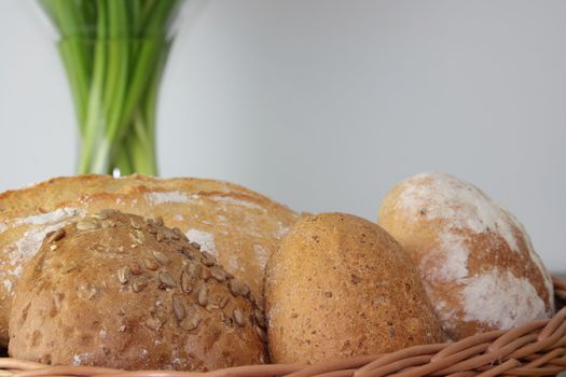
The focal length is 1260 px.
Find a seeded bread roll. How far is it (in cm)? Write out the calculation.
Location: (132, 302)
Opposite edges: (17, 287), (263, 319)
Apparent size = √((263 − 17)² + (319 − 287)²) = 248 px
Real size ≈ 9.5 cm
Depth = focal length × real size ÷ apparent size = 1260 × 9.5 ÷ 248 = 48.3 cm
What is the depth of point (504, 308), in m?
0.553
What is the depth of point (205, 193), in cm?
61.1
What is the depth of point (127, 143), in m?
0.678
